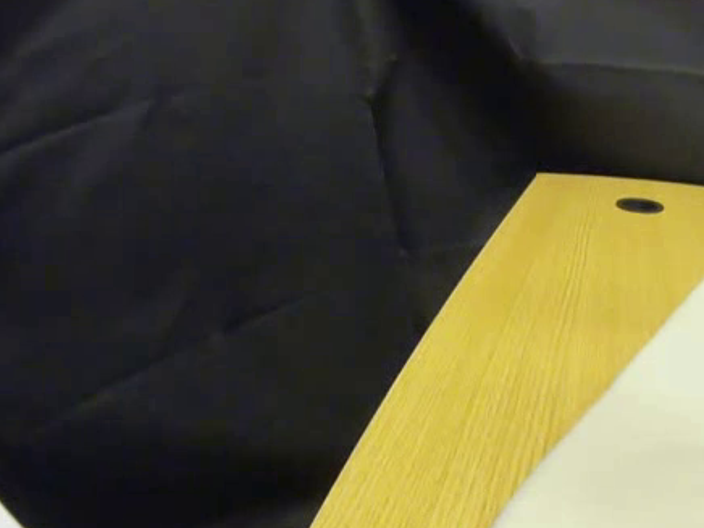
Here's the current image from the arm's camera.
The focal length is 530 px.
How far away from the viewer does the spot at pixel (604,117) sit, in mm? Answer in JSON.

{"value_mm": 602}

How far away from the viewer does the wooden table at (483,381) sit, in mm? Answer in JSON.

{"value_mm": 236}

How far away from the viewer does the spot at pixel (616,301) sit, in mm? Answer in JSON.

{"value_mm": 287}

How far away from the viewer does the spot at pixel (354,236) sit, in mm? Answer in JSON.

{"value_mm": 714}

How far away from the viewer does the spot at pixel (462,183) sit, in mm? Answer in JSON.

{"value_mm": 730}

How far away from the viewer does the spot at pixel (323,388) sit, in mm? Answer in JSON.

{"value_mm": 725}

